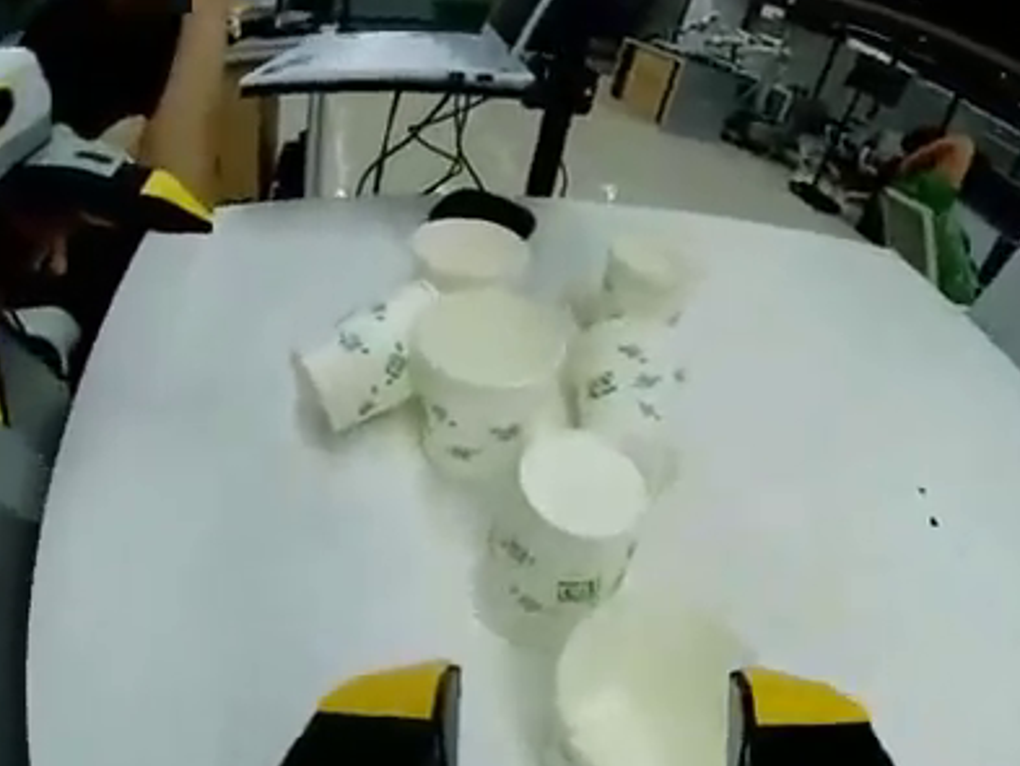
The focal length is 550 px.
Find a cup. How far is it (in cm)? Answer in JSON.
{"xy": [486, 362], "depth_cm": 24.5}
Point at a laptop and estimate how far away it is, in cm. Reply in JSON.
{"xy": [478, 63], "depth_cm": 43.8}
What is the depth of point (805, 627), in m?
0.281
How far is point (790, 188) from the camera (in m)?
4.105
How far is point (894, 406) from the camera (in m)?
0.498
